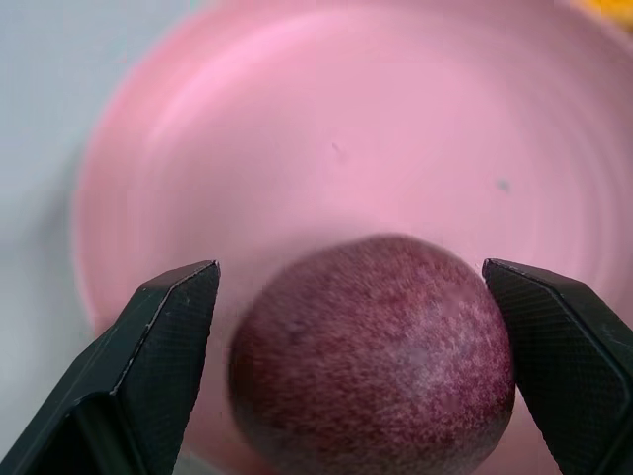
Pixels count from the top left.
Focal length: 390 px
Relative to the camera, point (545, 298) sits at a depth of eight centimetres.
In this photo, of the fruit @ (376, 357) and point (542, 161), the one closer to the camera is the fruit @ (376, 357).
From the viewpoint, point (392, 218) is farther than point (358, 405) by approximately six centimetres.
The Euclidean distance from the fruit @ (376, 357) to point (542, 161) measures ten centimetres.
From where the picture was taken, point (461, 328) is about seven centimetres away.
The range from the camera to point (268, 442) is seven centimetres.
By my estimate, point (455, 408) is seven centimetres from the camera.
A straight line from point (392, 218) to point (358, 405) would be seven centimetres long.
